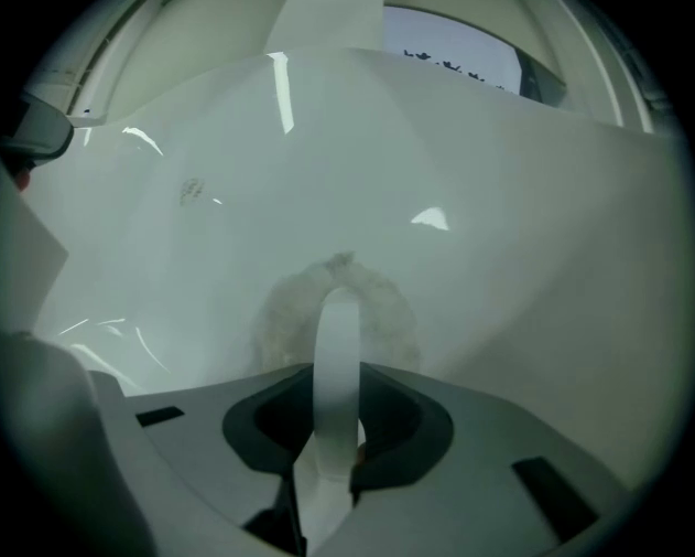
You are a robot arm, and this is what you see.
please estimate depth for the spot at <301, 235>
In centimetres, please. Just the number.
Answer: 15.5
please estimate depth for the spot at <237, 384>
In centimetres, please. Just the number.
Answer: 6.4
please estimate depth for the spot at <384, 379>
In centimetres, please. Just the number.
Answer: 7.8
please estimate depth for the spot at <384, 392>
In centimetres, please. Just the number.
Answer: 7.3
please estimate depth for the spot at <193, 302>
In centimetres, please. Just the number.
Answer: 14.0
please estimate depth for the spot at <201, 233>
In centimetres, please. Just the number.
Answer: 14.7
